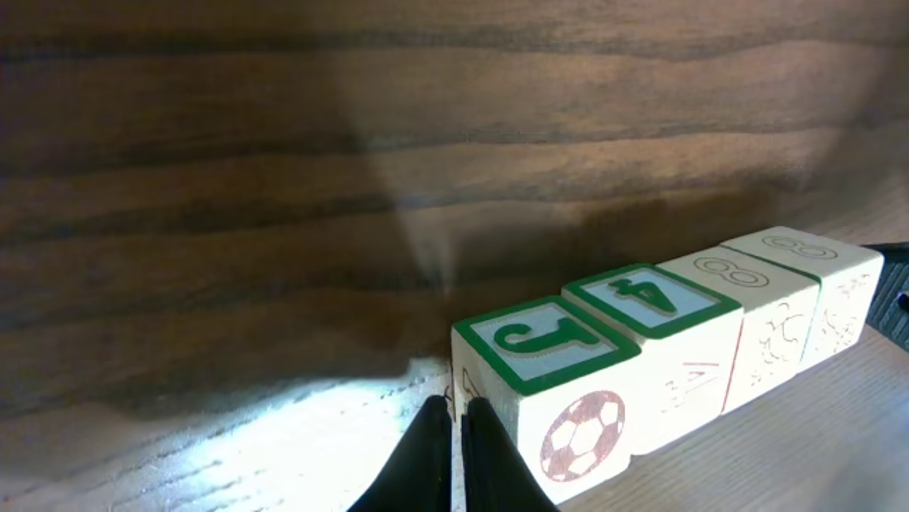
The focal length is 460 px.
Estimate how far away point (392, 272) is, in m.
0.094
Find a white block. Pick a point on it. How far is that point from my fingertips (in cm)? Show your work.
Where the fingertips would meet: at (453, 420), depth: about 9.5 cm
White block: at (844, 265), depth: about 11.9 cm
Ahead = object depth - fingertip depth = 11.9 - 9.5 = 2.4 cm
Right of the fingertips: about 10.2 cm
Down from the fingertips: about -3.2 cm
Distance = sqrt(ahead^2 + right^2 + down^2) = sqrt(2.4^2 + 10.2^2 + (-3.2)^2) = 11.0 cm
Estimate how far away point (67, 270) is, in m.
0.069
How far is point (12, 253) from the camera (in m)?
0.066
